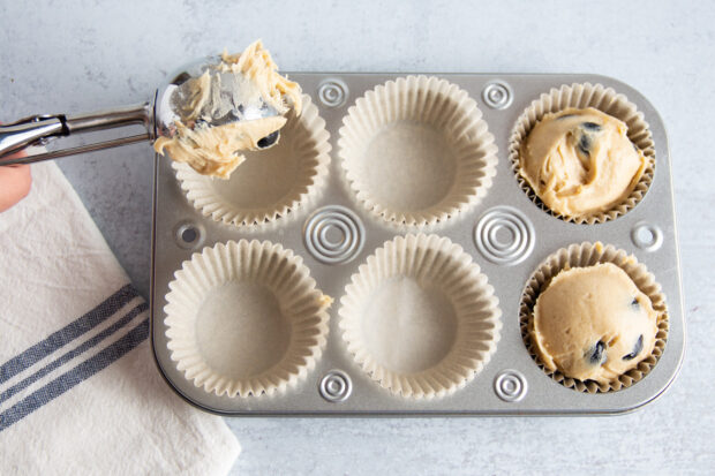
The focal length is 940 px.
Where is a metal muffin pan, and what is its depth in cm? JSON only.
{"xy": [465, 229], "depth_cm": 47.0}
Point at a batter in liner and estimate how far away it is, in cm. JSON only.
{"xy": [593, 323], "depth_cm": 45.2}
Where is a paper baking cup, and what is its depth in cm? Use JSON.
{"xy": [245, 318], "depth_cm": 47.8}
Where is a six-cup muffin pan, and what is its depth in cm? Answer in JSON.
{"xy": [386, 257], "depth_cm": 46.9}
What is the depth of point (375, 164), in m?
0.494
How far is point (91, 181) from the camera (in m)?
0.506
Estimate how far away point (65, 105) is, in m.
0.514
